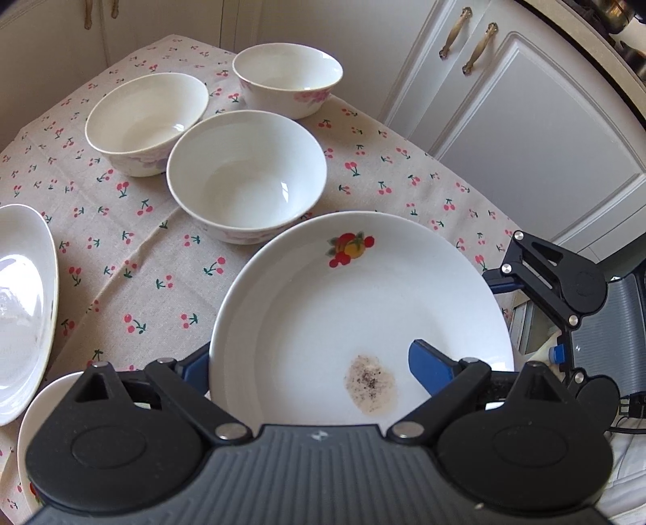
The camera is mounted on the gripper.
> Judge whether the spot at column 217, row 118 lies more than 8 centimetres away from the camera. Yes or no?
Yes
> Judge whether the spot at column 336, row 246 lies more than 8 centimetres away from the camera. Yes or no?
Yes
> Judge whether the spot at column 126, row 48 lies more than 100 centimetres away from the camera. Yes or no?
No
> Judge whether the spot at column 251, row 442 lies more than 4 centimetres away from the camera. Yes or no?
Yes
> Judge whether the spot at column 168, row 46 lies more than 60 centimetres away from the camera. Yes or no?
No
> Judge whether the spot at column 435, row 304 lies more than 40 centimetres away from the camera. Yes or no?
No
